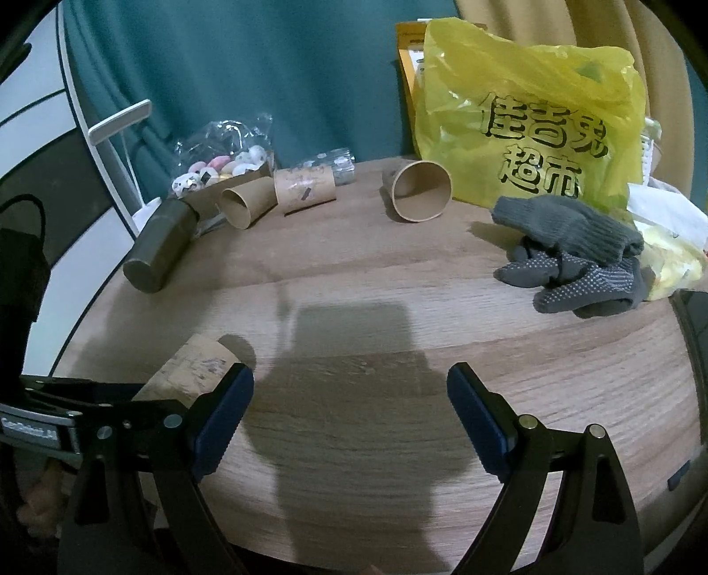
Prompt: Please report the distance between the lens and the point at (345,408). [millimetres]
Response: Maybe 164 millimetres.

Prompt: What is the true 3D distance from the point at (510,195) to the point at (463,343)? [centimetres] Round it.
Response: roughly 19 centimetres

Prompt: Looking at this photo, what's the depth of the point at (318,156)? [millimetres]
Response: Roughly 399 millimetres.

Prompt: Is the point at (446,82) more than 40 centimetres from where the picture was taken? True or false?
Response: false

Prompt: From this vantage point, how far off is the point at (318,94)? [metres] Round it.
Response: Roughly 0.43 metres from the viewpoint.

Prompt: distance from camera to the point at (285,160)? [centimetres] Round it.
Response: That's 52 centimetres.

